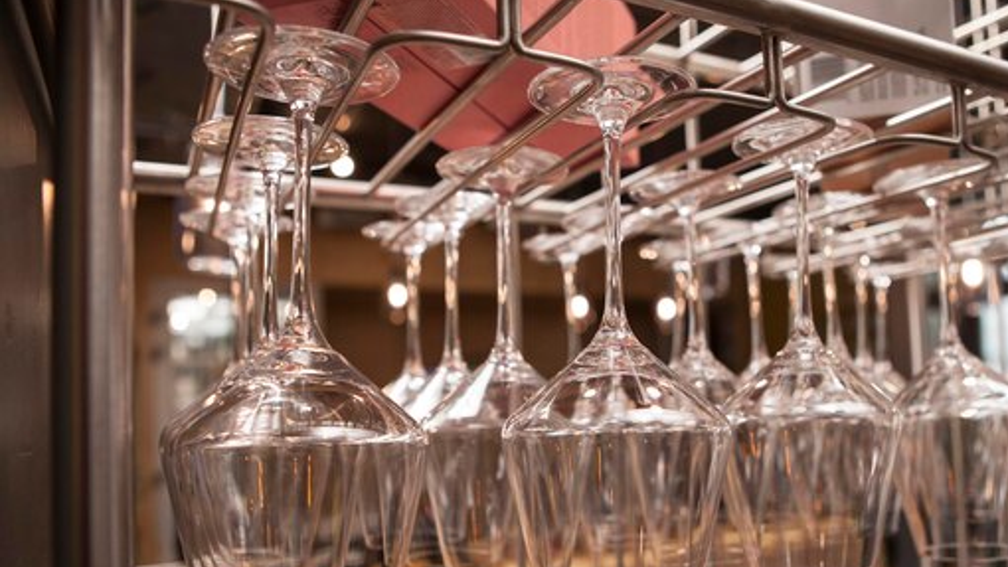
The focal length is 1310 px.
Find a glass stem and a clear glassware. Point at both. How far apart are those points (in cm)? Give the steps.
Glass stem: pixel (301, 226), depth ≈ 44.9 cm
Clear glassware: pixel (297, 449), depth ≈ 43.9 cm
Offset across the image ≈ 7.6 cm
Depth offset = 44.9 - 43.9 = 1.0 cm
Straight-line distance = √(offset across the image² + depth offset²) = √(7.6² + 1.0²) = 7.7 cm
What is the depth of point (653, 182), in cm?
54.9
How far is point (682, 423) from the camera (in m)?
0.461
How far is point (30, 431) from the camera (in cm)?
43.7
